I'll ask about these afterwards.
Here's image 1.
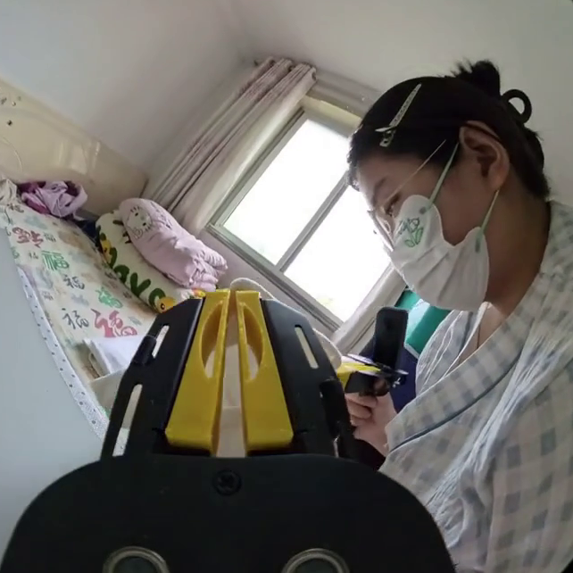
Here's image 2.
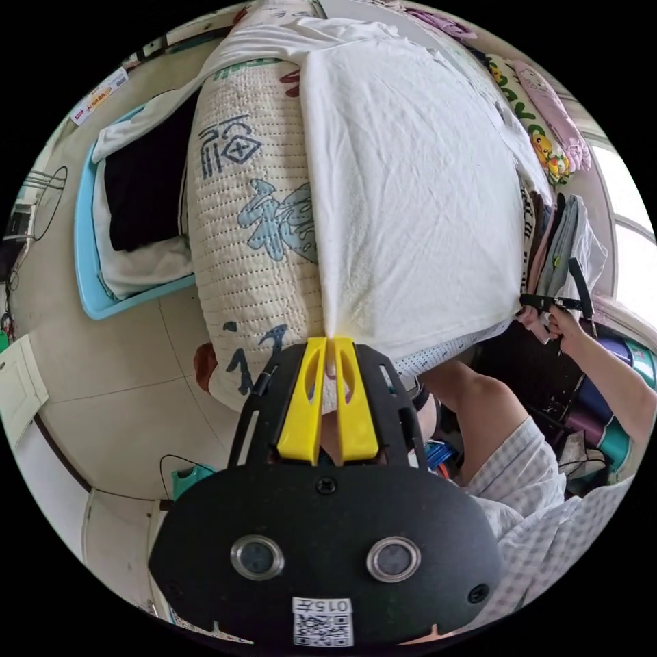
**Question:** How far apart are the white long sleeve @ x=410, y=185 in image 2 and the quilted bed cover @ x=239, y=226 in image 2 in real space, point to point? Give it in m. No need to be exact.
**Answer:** 0.2

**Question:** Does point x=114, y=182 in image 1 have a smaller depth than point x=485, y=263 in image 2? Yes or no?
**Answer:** No.

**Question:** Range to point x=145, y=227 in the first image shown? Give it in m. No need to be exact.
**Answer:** 1.4

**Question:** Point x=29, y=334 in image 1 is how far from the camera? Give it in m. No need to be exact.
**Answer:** 0.5

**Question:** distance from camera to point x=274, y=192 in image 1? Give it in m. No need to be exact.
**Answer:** 2.3

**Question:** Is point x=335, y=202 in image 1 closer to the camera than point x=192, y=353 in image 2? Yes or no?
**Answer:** No.

